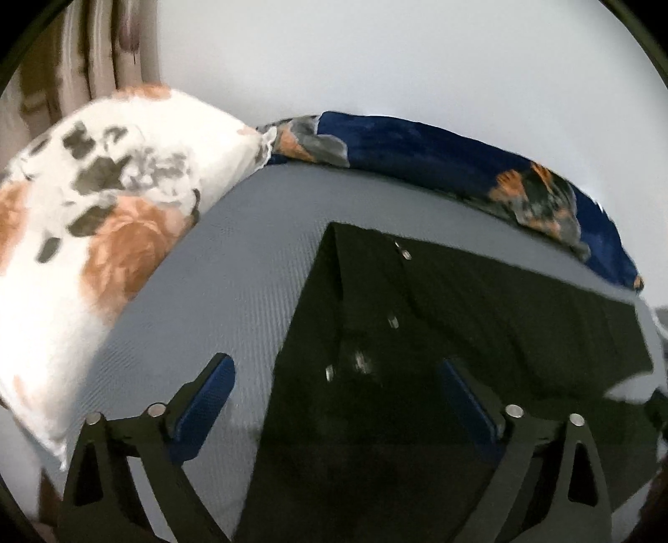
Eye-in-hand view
Input: Note to self: check how much farther the spot at pixel <290, 136> is from the camera than the spot at pixel <200, 237>.
Output: 114 millimetres
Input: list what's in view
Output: floral pillow, dark cloth, blue floral fabric, grey ribbed surface, gripper fingers, wall, curtain-like folds
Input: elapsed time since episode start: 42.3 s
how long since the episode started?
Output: It's been 42.3 s since the episode started.
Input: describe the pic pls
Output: A wide-angle view past two gripper fingers shows a dark cloth lying on a grey ribbed surface, with a white floral cushion on the left and a blue floral fabric along the back.
Input: Camera distance of the spot at pixel <176, 222>?
Output: 285 millimetres
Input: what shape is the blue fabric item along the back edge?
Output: long, narrow curved strip
Input: Assess if the spot at pixel <410, 443> is at a larger distance from the camera than the spot at pixel <371, 108>. Reply YES or NO.
Output: NO
Input: Is the spot at pixel <234, 272> or is the spot at pixel <456, 482> the farther one from the camera?
Output: the spot at pixel <234, 272>
